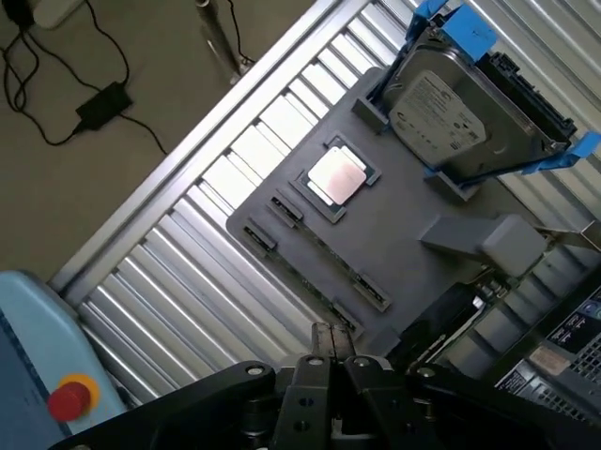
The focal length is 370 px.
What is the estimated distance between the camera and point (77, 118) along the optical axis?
47.18 inches

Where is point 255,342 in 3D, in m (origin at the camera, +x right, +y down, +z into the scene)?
(-0.042, 0.110, 0.358)

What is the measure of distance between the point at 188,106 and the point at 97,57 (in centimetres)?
34.2

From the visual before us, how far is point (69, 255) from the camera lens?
4.011 ft

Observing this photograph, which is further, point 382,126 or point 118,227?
point 118,227

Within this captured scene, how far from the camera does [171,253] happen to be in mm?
358

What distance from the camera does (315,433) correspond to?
0.239ft

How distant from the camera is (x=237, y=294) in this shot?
357 mm

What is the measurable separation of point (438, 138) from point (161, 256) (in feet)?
0.886

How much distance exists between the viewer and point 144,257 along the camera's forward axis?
35.8cm

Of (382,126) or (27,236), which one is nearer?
(382,126)

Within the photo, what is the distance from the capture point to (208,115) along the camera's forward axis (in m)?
0.350

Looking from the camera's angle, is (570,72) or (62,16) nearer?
(570,72)

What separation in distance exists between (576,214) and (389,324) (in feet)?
0.686

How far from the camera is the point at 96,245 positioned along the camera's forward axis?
1.163 ft

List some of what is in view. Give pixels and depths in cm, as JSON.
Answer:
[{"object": "ram", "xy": [326, 252], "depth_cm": 34.7}]

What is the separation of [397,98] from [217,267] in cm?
21.9

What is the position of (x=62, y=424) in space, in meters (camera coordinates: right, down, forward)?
(-0.209, 0.172, 0.323)
